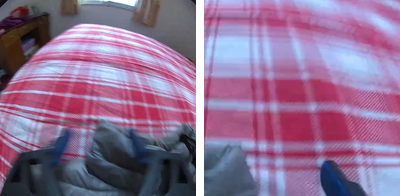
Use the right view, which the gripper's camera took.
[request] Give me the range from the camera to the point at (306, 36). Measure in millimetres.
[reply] 275 mm
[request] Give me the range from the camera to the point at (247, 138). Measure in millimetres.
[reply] 164 mm
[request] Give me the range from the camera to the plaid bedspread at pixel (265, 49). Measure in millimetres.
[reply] 238 mm
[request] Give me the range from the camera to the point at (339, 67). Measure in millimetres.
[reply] 253 mm
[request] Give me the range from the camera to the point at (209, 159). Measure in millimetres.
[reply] 95 mm
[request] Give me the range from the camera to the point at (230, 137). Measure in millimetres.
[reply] 160 mm
